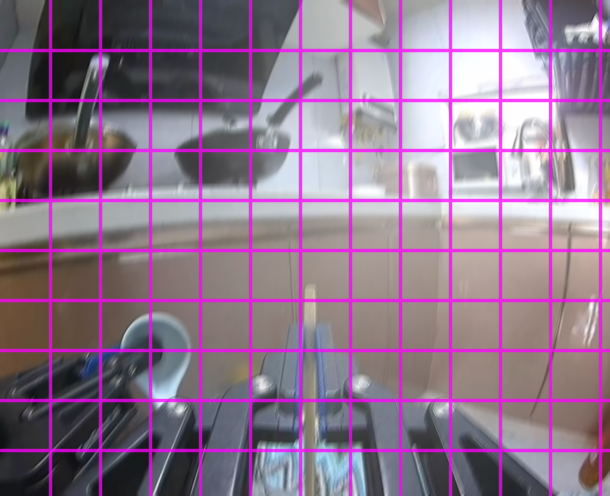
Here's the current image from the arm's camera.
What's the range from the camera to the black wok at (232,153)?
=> 59.9 centimetres
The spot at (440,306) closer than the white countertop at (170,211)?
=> No
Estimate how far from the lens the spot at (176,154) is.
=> 63.6 centimetres
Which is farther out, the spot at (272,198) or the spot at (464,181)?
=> The spot at (464,181)
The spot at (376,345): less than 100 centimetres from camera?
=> Yes
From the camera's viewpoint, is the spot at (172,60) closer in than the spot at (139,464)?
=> No
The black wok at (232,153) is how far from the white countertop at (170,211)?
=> 31.7 centimetres
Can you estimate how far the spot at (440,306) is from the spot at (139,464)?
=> 97.5 centimetres
